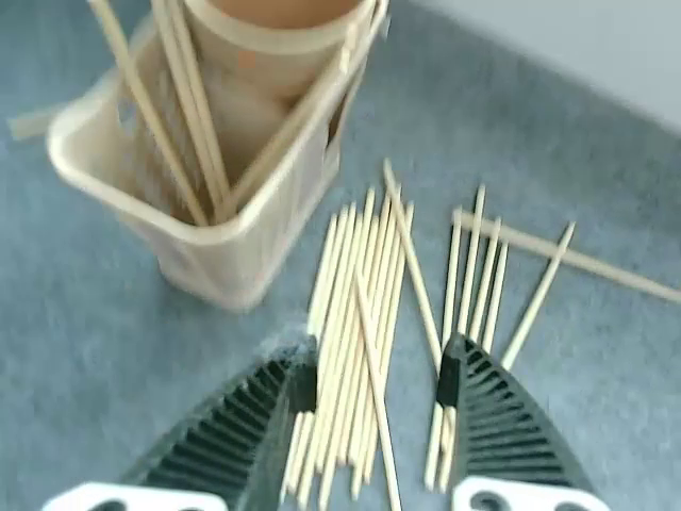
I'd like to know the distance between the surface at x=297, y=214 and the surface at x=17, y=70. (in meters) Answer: 0.25
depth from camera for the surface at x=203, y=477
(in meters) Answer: 0.08
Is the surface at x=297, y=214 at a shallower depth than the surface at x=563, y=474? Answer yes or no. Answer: No.
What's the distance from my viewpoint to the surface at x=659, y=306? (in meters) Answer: 0.36
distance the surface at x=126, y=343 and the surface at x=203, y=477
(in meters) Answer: 0.26
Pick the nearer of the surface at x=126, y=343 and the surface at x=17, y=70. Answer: surface at x=126, y=343
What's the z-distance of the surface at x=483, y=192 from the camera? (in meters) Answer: 0.37
